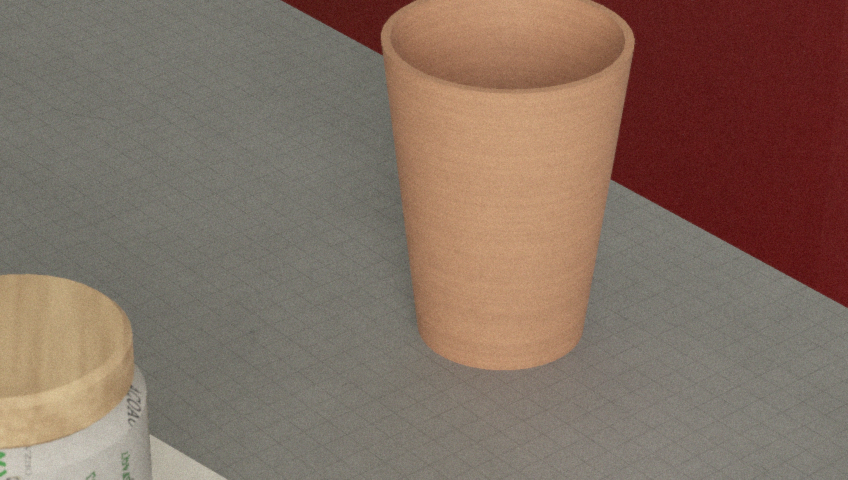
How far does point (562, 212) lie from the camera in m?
0.748

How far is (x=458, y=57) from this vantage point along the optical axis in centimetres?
78.9

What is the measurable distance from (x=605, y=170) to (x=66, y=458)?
23.9 cm

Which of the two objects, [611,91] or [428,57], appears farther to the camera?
[428,57]

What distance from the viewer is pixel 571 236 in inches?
29.77

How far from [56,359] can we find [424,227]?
19.9 cm

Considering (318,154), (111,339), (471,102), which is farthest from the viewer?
(318,154)

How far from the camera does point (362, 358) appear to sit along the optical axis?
0.786 m

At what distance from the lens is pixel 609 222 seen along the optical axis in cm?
86.6

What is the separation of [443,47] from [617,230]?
0.117 m

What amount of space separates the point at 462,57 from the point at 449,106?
0.225 feet

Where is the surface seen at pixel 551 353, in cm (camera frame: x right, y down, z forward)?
(4.2, 3.8, 78.2)

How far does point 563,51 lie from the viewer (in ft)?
2.575

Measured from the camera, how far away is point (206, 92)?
0.957 meters

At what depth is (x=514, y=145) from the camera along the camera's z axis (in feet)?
2.384

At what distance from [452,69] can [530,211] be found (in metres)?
0.071

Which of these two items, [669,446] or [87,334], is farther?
[669,446]

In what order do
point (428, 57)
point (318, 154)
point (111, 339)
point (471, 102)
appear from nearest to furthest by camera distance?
point (111, 339) < point (471, 102) < point (428, 57) < point (318, 154)

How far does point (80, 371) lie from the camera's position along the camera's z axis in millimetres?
582

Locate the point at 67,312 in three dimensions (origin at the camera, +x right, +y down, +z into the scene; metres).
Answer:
(-0.092, 0.019, 0.606)

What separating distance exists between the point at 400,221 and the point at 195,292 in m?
0.087

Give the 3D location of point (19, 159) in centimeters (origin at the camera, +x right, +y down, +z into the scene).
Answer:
(-15.6, -3.1, 90.6)

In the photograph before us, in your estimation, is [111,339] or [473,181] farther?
[473,181]
